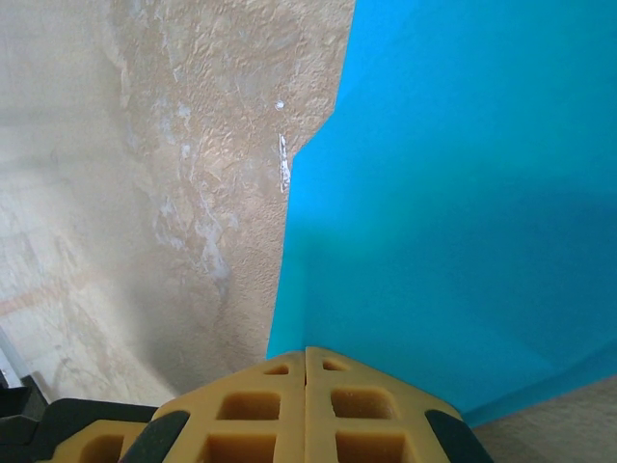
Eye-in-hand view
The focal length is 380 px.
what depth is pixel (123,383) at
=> around 20.7 cm
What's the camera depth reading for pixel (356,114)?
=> around 6.5 cm
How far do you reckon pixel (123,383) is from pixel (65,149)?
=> around 12.6 cm
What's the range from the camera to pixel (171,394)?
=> around 16.4 cm
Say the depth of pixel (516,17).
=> around 4.7 cm
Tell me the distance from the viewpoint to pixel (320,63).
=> around 6.9 cm
